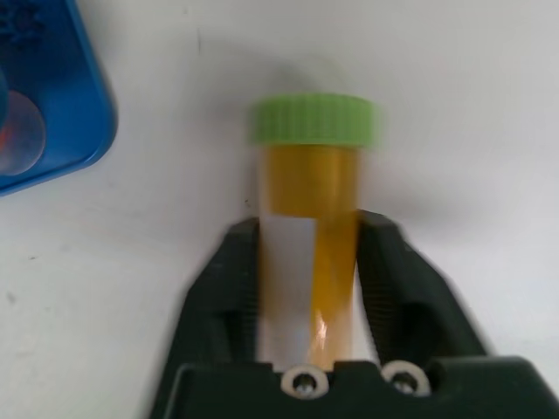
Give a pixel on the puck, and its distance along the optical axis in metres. I can't tell, because I don't see any puck.
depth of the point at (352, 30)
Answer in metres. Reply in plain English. Around 0.106 m.
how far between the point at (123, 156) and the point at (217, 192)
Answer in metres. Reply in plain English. Approximately 0.035 m.
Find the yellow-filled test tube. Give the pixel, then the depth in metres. (312, 209), 0.086 m
